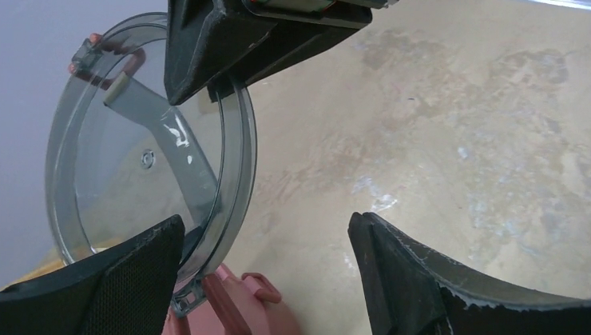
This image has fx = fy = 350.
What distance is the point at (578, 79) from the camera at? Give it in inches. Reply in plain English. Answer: In camera coordinates, the point at (578, 79) has a depth of 15.8 inches.
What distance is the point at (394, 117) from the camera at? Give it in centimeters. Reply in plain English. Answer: Looking through the camera, the point at (394, 117) is about 47.9 centimeters away.
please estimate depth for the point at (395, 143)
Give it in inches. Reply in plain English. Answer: The point at (395, 143) lies at roughly 18.1 inches from the camera.
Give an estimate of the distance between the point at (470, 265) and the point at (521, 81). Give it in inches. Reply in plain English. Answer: Going straight from the point at (470, 265) to the point at (521, 81) covers 9.5 inches.
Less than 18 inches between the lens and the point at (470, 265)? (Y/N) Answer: Y
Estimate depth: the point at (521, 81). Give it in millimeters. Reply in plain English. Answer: From where the picture was taken, the point at (521, 81) is about 428 millimeters away.
